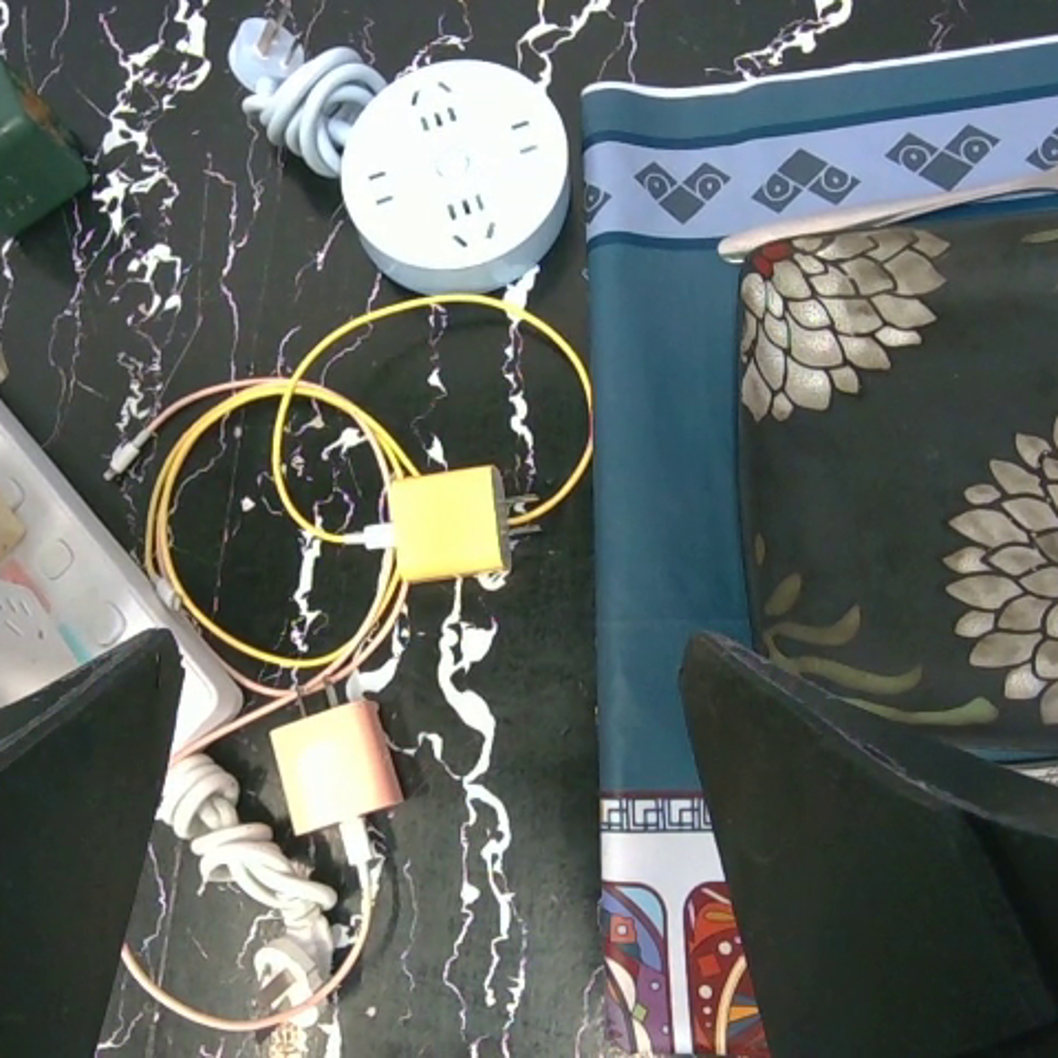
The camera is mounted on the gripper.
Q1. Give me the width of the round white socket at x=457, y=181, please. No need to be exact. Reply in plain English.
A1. Edge to edge, the round white socket at x=457, y=181 spans 99 mm.

